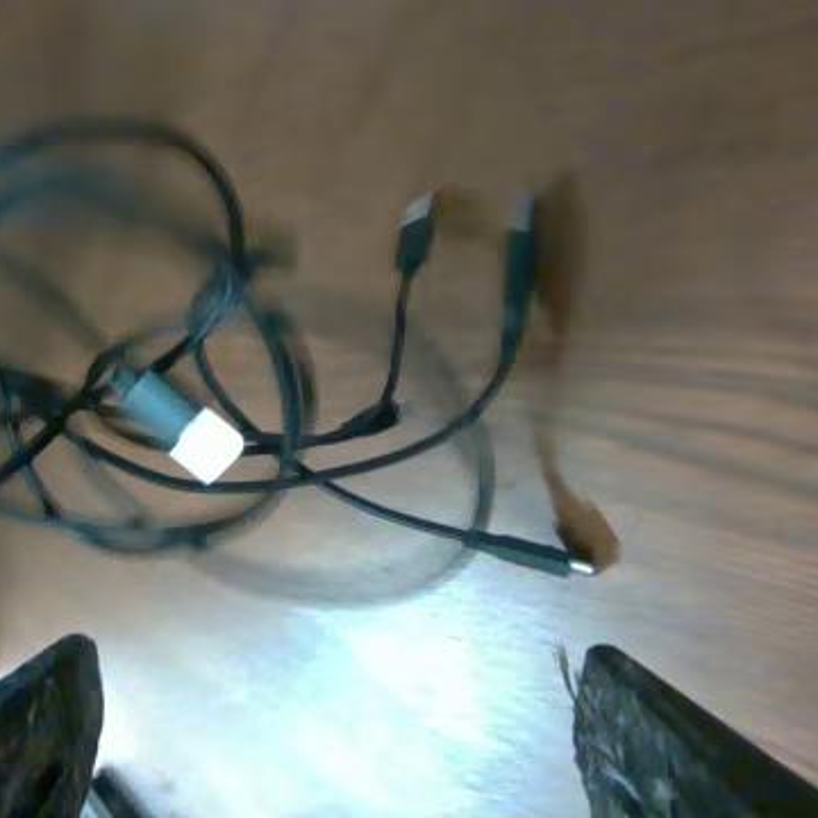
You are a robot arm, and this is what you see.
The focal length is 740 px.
> Which way in the onboard image, up or down, gets the tool pointing at the small plug at [414, 237]?
a. down
b. up
b. up
> How far do I shift left or right to line up with the small plug at [414, 237]?
a. right by 2.5 cm
b. left by 2.5 cm
a. right by 2.5 cm
> Along the line the hand is pointing, how far ahead of the fingertips does the small plug at [414, 237] lie?
a. 21.5 cm
b. 5.1 cm
c. 2.5 cm
d. 10.5 cm
a. 21.5 cm
